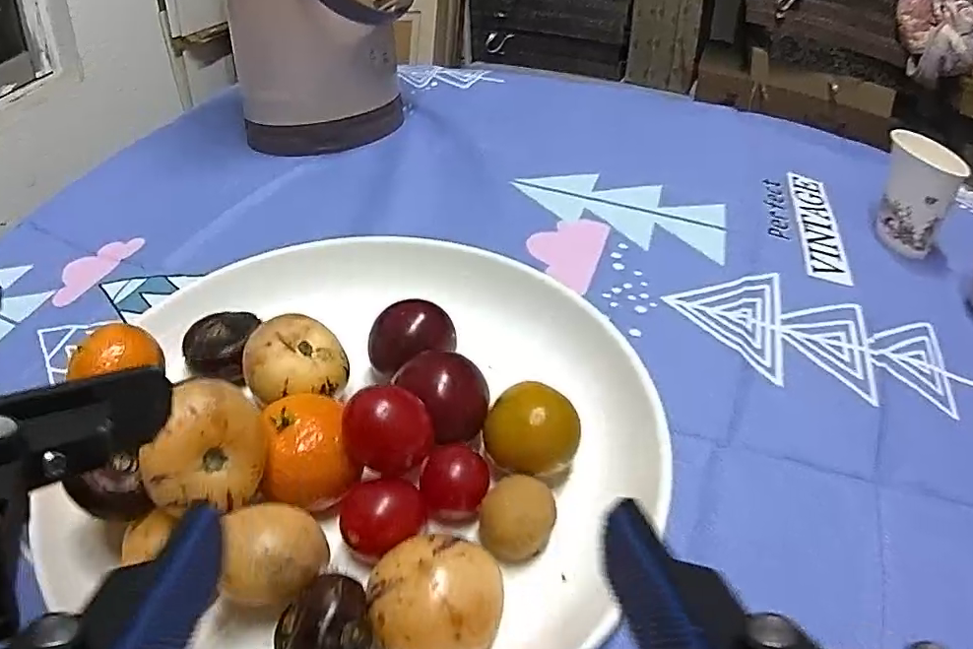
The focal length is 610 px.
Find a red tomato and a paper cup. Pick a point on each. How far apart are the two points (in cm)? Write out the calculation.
Red tomato: at (384, 422), depth ≈ 20.6 cm
Paper cup: at (904, 231), depth ≈ 34.1 cm
Gap in the image plane ≈ 40.4 cm
Depth gap = 34.1 - 20.6 = 13.5 cm
Distance = √(gap in the image plane² + depth gap²) = √(40.4² + 13.5²) = 42.6 cm
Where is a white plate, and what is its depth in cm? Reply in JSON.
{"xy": [521, 325], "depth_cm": 28.7}
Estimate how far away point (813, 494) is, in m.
0.219
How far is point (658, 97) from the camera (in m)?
0.580
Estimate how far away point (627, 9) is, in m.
1.145
